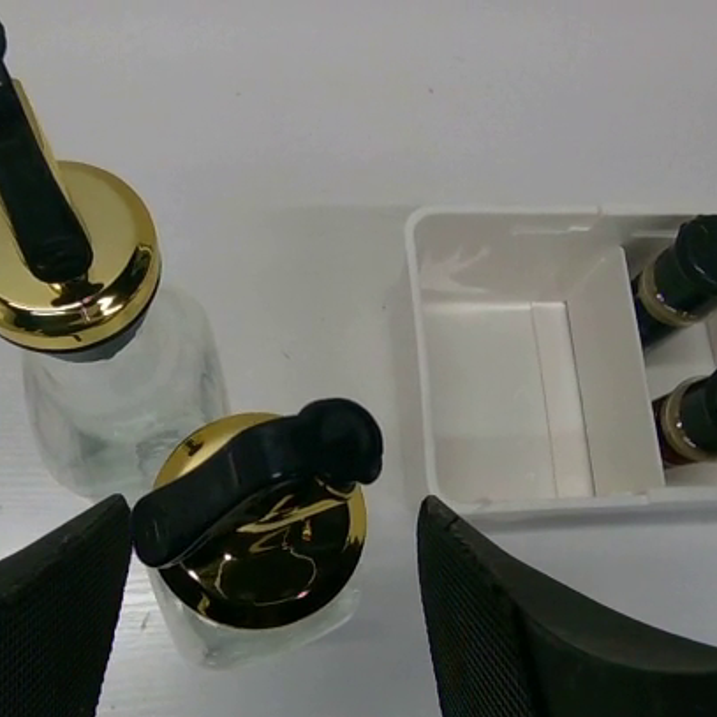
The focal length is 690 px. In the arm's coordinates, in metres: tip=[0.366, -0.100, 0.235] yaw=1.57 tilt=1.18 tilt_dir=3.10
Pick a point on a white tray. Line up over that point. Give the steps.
White tray: at (510, 226)
Spot straight below the gripper: (269, 506)
Error right in the picture ≈ 0.121 m
Error up in the picture ≈ 0.164 m
Picture right, in the arm's axes = (cos(yaw), sin(yaw)) = (cos(1.57), sin(1.57)) = (0.001, 1.000)
Picture up, in the arm's axes = (-sin(yaw), cos(yaw)) = (-1.000, 0.001)
Move = error right * picture right + error up * picture up = 0.121 * (0.001, 1.000) + 0.164 * (-1.000, 0.001) = (-0.164, 0.121) m
Goal = tip + move = (0.366, -0.100) + (-0.164, 0.121) = (0.202, 0.021) m
Distance to move = sqrt((-0.164)^2 + 0.121^2) = 0.204 m
Already lined up (within 0.02 m)? 0.204 >= 0.02, so no
